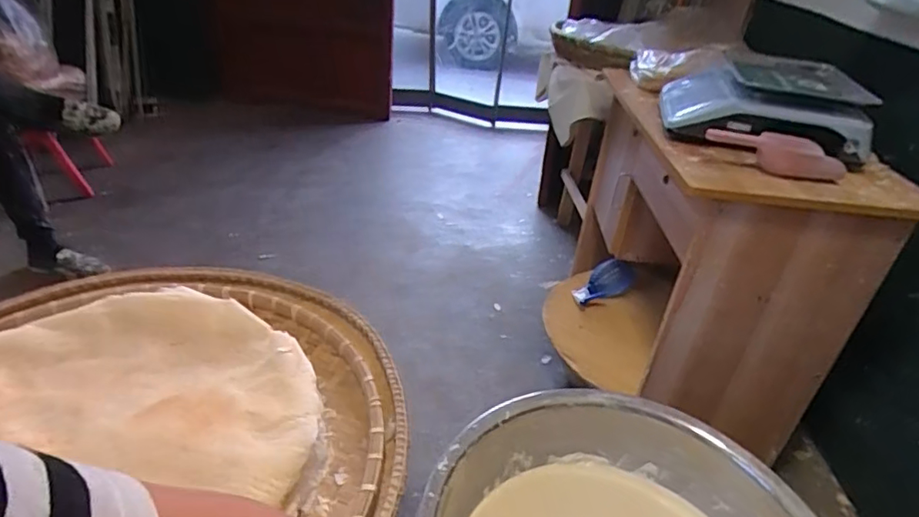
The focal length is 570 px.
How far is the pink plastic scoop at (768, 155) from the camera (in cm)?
95.4
